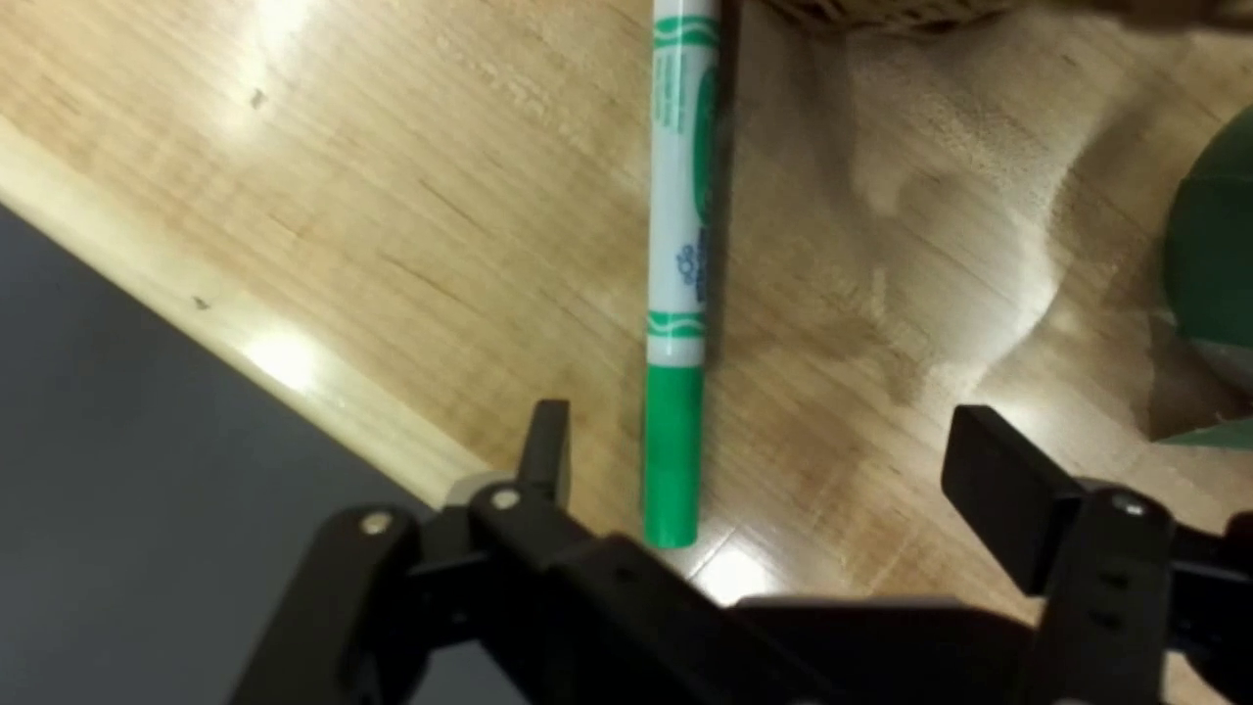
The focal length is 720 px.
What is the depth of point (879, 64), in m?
0.17
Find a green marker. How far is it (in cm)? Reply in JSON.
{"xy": [680, 295], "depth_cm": 17.2}
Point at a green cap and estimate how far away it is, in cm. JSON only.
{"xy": [676, 383], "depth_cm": 17.7}
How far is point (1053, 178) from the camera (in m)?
0.18
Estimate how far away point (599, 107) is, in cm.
18.0
